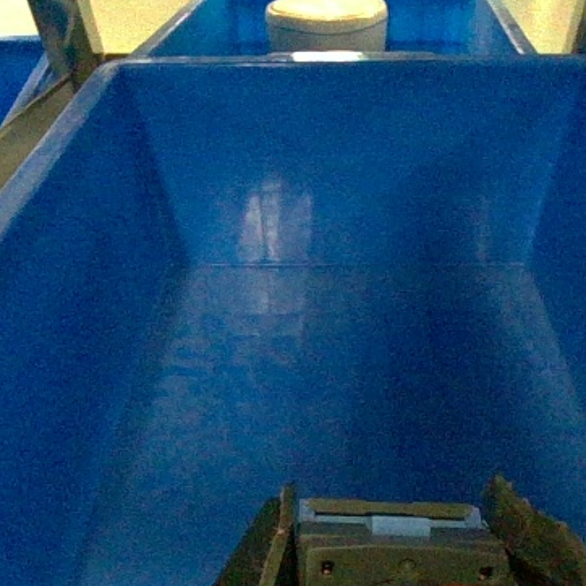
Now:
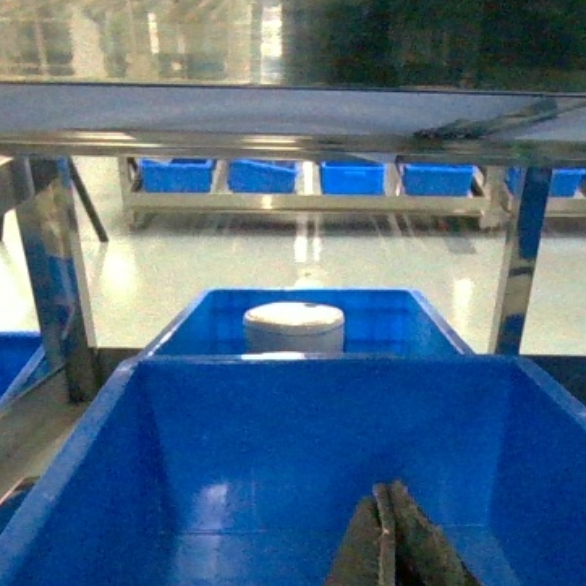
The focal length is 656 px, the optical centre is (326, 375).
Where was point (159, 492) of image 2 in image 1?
[165, 222]
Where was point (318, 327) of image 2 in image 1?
[354, 23]
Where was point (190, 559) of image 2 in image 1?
[203, 294]
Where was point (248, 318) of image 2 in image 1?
[271, 11]
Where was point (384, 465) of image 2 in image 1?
[418, 192]
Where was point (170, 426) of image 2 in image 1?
[170, 145]
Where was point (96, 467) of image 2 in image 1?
[67, 192]
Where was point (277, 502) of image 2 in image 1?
[295, 234]
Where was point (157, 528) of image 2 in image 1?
[166, 260]
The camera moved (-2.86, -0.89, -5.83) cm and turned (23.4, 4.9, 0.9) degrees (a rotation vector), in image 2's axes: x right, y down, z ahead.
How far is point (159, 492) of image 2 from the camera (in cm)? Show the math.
Match in image 1: (165, 222)
Lens distortion: small
With the camera's turn undone = (165, 222) rotated by (-23.4, -4.9, -0.9) degrees = (105, 497)
Shift in x = 105 - 159 = -54 px
Pixels from centre = 105 - 326 = -221 px
Depth = (focal length × move right - pixels from centre × move ahead) / shift = (656 × (-2.86) - (-221) × (-5.83)) / (-54) = (-1876.16 - 1288.43) / (-54) = -3164.59 / (-54) = 58.6 cm
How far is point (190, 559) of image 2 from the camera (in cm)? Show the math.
Match in image 1: (203, 294)
Lens distortion: small
With the camera's turn undone = (203, 294) rotated by (-23.4, -4.9, -0.9) degrees = (138, 571)
Shift in x = 138 - 190 = -52 px
Pixels from centre = 138 - 326 = -188 px
Depth = (focal length × move right - pixels from centre × move ahead) / shift = (656 × (-2.86) - (-188) × (-5.83)) / (-52) = (-1876.16 - 1096.04) / (-52) = -2972.2 / (-52) = 57.2 cm
